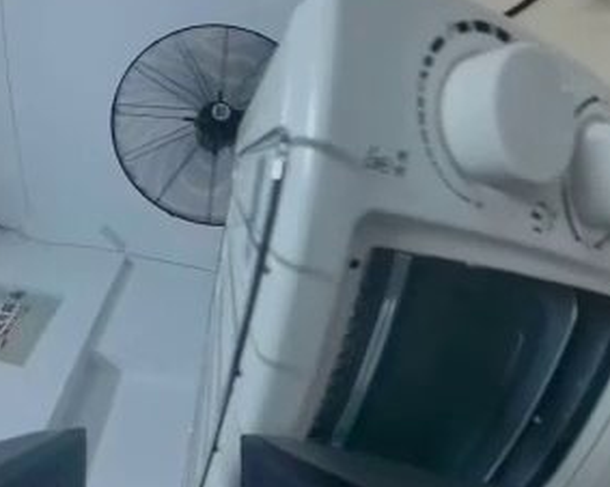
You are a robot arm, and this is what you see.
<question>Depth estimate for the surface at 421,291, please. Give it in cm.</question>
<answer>around 36.0 cm</answer>
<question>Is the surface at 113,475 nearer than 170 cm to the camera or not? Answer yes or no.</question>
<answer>yes</answer>
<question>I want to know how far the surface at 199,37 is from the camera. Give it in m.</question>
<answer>around 1.016 m</answer>
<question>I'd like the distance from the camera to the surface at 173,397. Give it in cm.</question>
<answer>around 116.9 cm</answer>
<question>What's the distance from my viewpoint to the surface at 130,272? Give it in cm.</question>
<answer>around 155.3 cm</answer>
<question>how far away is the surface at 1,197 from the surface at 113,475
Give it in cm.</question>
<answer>around 169.5 cm</answer>
